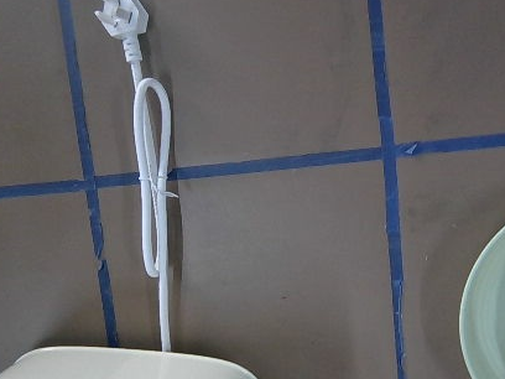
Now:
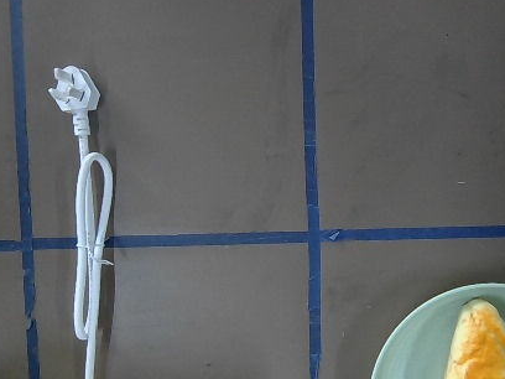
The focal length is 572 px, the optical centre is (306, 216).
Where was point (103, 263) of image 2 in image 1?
[167, 195]
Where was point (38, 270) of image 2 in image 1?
[104, 209]
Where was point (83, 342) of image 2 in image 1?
[155, 280]
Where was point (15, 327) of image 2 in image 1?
[86, 268]
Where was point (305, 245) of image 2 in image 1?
[379, 163]
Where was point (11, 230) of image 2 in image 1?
[73, 170]
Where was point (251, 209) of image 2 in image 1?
[318, 127]
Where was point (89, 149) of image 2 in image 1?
[143, 75]
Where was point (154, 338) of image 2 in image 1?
[225, 272]
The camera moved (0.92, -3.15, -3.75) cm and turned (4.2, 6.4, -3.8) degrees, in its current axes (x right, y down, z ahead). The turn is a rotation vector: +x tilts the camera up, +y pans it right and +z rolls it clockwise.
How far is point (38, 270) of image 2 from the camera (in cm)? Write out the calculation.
In image 1: (104, 209)
Lens distortion: small
Corrected for the turn = (104, 209) rotated by (-4.2, -6.4, 3.8) degrees = (28, 235)
Shift in y = 235 − 270 = -35 px
Pixels from centre = 235 − 216 = 19 px
Depth = (focal length × move down − pixels from centre × move ahead) / shift = (572 × (-3.15) − 19 × (-3.75)) / (-35) = (-1801.8 − (-71.25)) / (-35) = -1730.55 / (-35) = 49.4 cm
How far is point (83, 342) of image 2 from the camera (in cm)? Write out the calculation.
In image 1: (155, 280)
Lens distortion: small
Corrected for the turn = (155, 280) rotated by (-4.2, -6.4, 3.8) degrees = (77, 313)
Shift in y = 313 − 342 = -29 px
Pixels from centre = 313 − 216 = 97 px
Depth = (focal length × move down − pixels from centre × move ahead) / shift = (572 × (-3.15) − 97 × (-3.75)) / (-29) = (-1801.8 − (-363.75)) / (-29) = -1438.05 / (-29) = 49.6 cm
